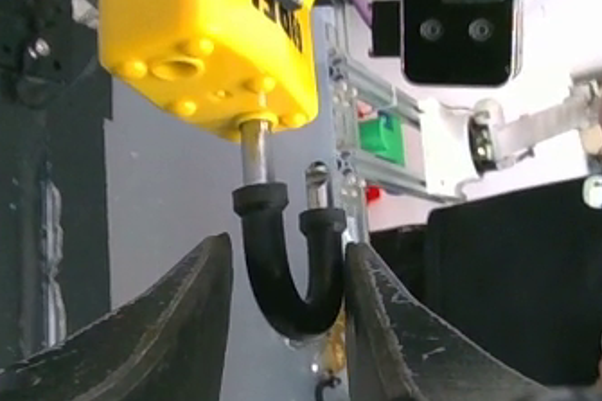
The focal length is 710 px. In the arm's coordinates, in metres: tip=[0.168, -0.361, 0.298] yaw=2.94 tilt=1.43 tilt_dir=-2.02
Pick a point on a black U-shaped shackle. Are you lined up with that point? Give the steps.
Black U-shaped shackle: at (284, 288)
Spot straight below the gripper: (287, 255)
Offset right in the image ≈ -0.014 m
Offset up in the image ≈ -0.011 m
Image right, in the arm's axes = (cos(yaw), sin(yaw)) = (cos(2.94), sin(2.94)) = (-0.980, 0.200)
Image up, in the arm's axes = (-sin(yaw), cos(yaw)) = (-0.200, -0.980)
Move = offset right · image right + offset up · image up = -0.014 · (-0.980, 0.200) + (-0.011) · (-0.200, -0.980) = (0.016, 0.008) m
Target = tip + move = (0.168, -0.361) + (0.016, 0.008) = (0.184, -0.353) m
Distance to move = √(0.016² + 0.008²) = 0.018 m
Lined up (within 0.02 m)? 0.018 < 0.02, so yes
